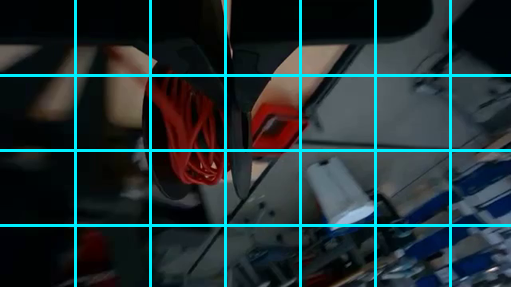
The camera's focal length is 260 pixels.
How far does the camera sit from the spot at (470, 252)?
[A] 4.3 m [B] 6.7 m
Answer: [A] 4.3 m
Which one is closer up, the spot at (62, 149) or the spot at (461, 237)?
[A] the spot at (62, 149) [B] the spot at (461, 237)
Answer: [A] the spot at (62, 149)
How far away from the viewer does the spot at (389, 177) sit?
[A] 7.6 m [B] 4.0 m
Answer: [B] 4.0 m
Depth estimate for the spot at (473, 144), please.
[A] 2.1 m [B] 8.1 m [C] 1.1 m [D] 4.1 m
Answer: [D] 4.1 m
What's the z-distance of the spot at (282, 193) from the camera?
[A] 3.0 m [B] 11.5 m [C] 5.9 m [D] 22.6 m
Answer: [A] 3.0 m
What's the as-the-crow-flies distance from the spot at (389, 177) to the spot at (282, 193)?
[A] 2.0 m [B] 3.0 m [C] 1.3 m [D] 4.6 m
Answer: [A] 2.0 m
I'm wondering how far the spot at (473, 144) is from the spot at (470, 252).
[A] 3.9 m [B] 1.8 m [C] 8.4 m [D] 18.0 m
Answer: [B] 1.8 m
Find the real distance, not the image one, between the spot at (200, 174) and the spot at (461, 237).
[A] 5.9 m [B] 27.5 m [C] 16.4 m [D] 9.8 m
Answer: [A] 5.9 m
